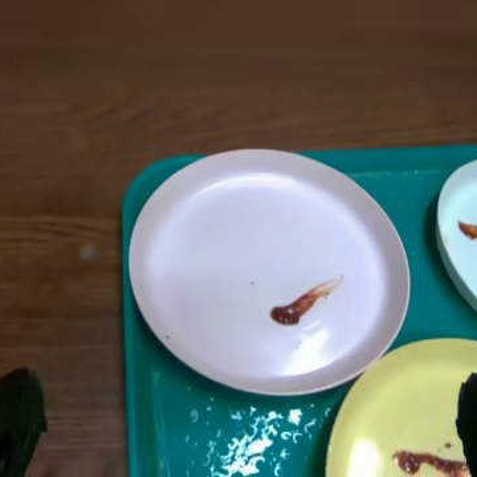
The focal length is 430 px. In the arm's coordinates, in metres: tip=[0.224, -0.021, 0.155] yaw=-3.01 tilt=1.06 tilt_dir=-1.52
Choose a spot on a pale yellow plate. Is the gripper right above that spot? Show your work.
Pale yellow plate: at (400, 403)
Going straight down, the gripper lands at: (206, 471)
Error right in the picture ≈ 0.114 m
Error up in the picture ≈ 0.038 m
Picture right, in the arm's axes = (cos(yaw), sin(yaw)) = (cos(-3.01), sin(-3.01)) = (-0.991, -0.131)
Picture up, in the arm's axes = (-sin(yaw), cos(yaw)) = (0.131, -0.991)
Move = error right · picture right + error up · picture up = 0.114 · (-0.991, -0.131) + 0.038 · (0.131, -0.991) = (-0.108, -0.053) m
Target = tip + move = (0.224, -0.021) + (-0.108, -0.053) = (0.116, -0.074) m
Distance to move = √((-0.108)² + (-0.053)²) = 0.120 m
Lined up (within 0.02 m)? 0.120 ≥ 0.02, so no
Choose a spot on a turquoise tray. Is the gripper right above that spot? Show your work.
Turquoise tray: at (210, 429)
Going straight down, the gripper lands at: (206, 471)
Error right in the picture ≈ 0.001 m
Error up in the picture ≈ 0.021 m
Picture right, in the arm's axes = (cos(yaw), sin(yaw)) = (cos(-3.01), sin(-3.01)) = (-0.991, -0.131)
Picture up, in the arm's axes = (-sin(yaw), cos(yaw)) = (0.131, -0.991)
Move = error right · picture right + error up · picture up = 0.001 · (-0.991, -0.131) + 0.021 · (0.131, -0.991) = (0.002, -0.021) m
Target = tip + move = (0.224, -0.021) + (0.002, -0.021) = (0.226, -0.042) m
Distance to move = √(0.002² + (-0.021)²) = 0.021 m
Lined up (within 0.02 m)? 0.021 ≥ 0.02, so no
